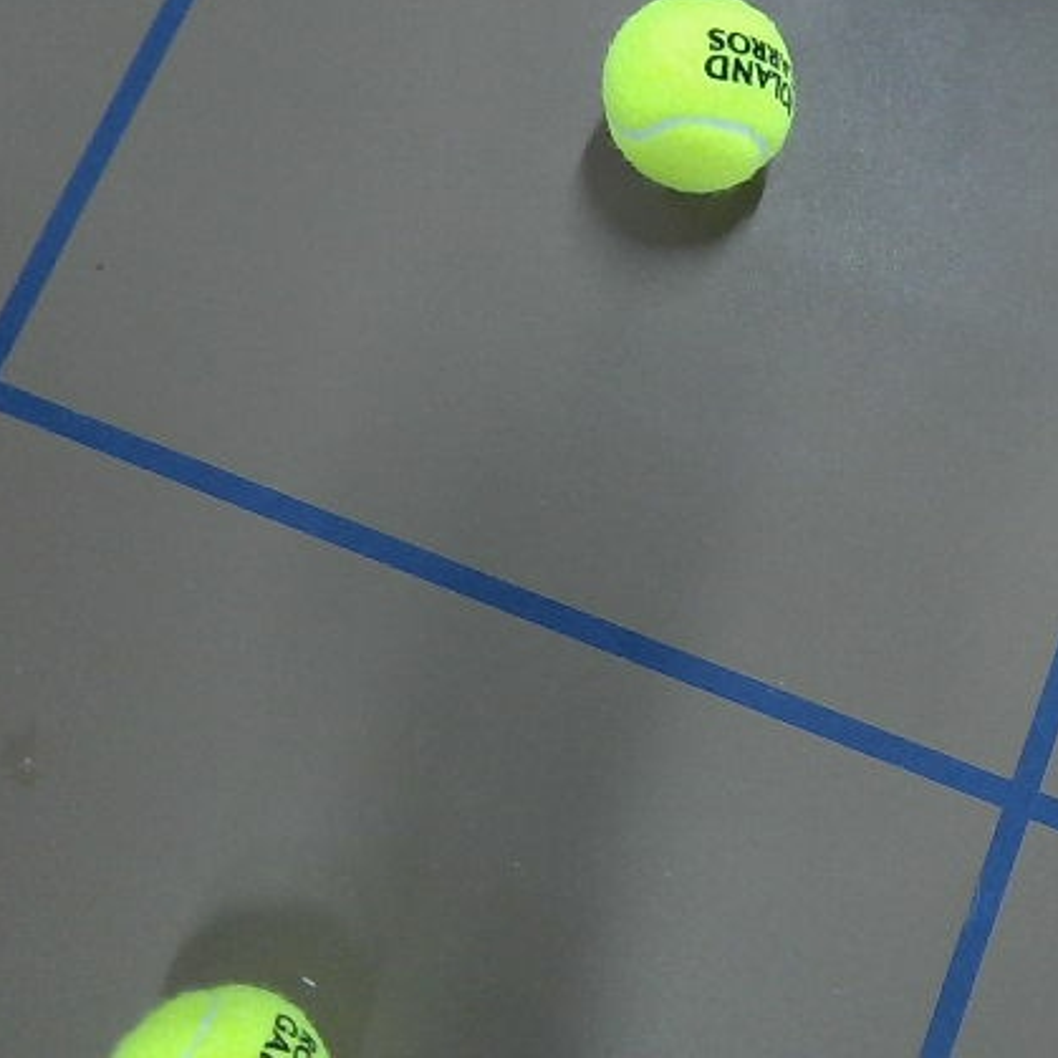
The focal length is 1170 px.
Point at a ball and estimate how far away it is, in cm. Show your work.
Location: (698, 84)
Endpoints: (604, 90), (794, 90)
Apparent span = 794 − 604 = 190 px
Real span ≈ 6.4 cm
Depth = focal length × real span / apparent span = 1170 × 6.4 / 190 = 39.4 cm
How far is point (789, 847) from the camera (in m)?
0.404
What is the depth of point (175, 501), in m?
0.416
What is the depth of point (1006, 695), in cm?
41.6
